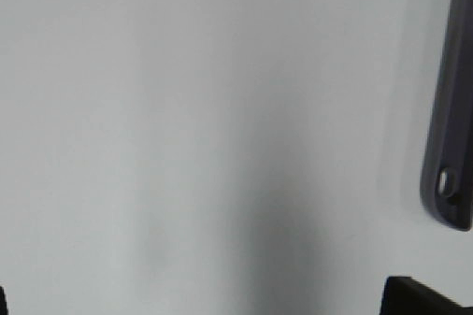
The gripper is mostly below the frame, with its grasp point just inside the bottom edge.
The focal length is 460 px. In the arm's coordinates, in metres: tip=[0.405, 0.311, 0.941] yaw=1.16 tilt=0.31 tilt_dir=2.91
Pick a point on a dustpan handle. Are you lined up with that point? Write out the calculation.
Dustpan handle: pixel (458, 108)
Going straight down, the gripper lands at: (203, 215)
Error right in the picture ≈ 0.181 m
Error up in the picture ≈ 0.082 m
Picture right, in the arm's axes = (cos(yaw), sin(yaw)) = (cos(1.16), sin(1.16)) = (0.399, 0.917)
Picture up, in the arm's axes = (-sin(yaw), cos(yaw)) = (-0.917, 0.399)
Move = error right × picture right + error up × picture up = 0.181 × (0.399, 0.917) + 0.082 × (-0.917, 0.399) = (-0.003, 0.199) m
Target = tip + move = (0.405, 0.311) + (-0.003, 0.199) = (0.402, 0.510) m
Length of the move = √((-0.003)² + 0.199²) = 0.199 m
Lined up (within 0.02 m)? 0.199 ≥ 0.02, so no
